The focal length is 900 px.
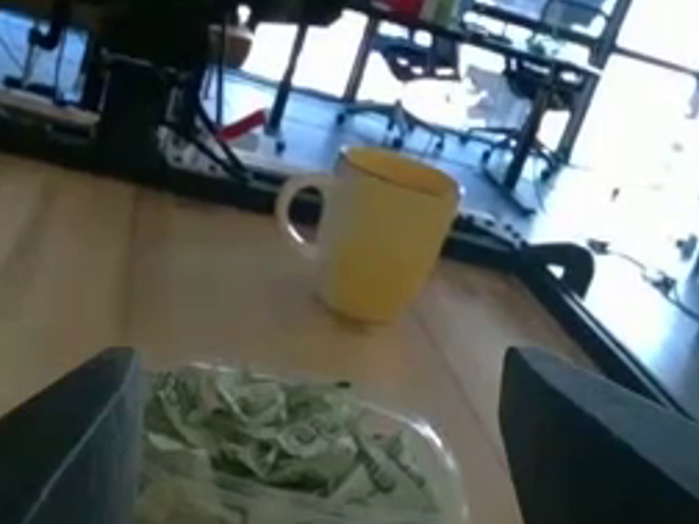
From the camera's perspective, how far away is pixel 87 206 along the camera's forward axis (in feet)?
2.162

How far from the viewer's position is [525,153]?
4.777 meters

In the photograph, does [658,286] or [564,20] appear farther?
[564,20]

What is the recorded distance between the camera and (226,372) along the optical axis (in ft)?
1.294

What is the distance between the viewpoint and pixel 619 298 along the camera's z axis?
389.7 centimetres

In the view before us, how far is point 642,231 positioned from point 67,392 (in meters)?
4.685

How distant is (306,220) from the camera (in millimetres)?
727

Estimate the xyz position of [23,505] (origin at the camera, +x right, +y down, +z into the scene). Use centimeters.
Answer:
(-2.4, 1.8, 6.5)

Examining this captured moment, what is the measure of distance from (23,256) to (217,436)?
253 millimetres

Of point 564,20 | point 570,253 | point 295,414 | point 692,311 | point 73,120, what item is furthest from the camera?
point 564,20

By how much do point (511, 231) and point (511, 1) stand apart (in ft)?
13.699

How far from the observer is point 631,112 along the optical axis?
4.879 metres

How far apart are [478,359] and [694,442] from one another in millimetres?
548

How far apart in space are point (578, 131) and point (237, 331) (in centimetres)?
459.7

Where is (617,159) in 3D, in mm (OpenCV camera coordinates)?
(1407, -548, 4960)

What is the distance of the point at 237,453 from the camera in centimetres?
34.8

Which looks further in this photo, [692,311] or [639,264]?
[639,264]

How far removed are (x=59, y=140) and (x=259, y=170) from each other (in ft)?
0.585

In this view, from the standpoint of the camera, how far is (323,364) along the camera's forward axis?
54.5 cm

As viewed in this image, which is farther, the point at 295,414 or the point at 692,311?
the point at 692,311

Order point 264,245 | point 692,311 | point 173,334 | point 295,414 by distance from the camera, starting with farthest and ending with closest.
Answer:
1. point 692,311
2. point 264,245
3. point 173,334
4. point 295,414

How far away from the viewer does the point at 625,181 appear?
499.8cm

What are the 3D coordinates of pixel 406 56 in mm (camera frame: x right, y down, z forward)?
(281, -1054, 4680)
